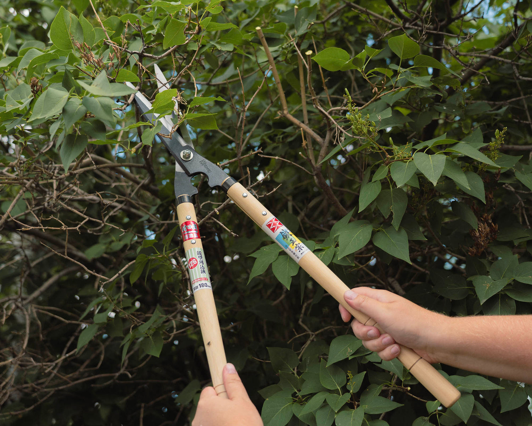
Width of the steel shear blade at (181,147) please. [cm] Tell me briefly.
The steel shear blade at (181,147) measures 2.8 cm across.
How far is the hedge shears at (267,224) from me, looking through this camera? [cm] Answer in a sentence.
The camera's distance to the hedge shears at (267,224) comes out to 71.4 cm.
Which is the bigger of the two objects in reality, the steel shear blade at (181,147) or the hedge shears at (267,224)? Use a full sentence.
The bigger of the two, the steel shear blade at (181,147) or the hedge shears at (267,224), is the hedge shears.
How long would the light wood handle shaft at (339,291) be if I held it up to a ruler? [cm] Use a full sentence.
Measured end to end, the light wood handle shaft at (339,291) is approximately 37.9 cm.
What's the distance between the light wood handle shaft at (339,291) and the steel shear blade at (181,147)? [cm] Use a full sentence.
The Euclidean distance from the light wood handle shaft at (339,291) to the steel shear blade at (181,147) measures 27.9 cm.
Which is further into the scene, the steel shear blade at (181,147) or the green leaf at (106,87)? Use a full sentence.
Seen from the camera, of the steel shear blade at (181,147) and the green leaf at (106,87) the further one is the steel shear blade.
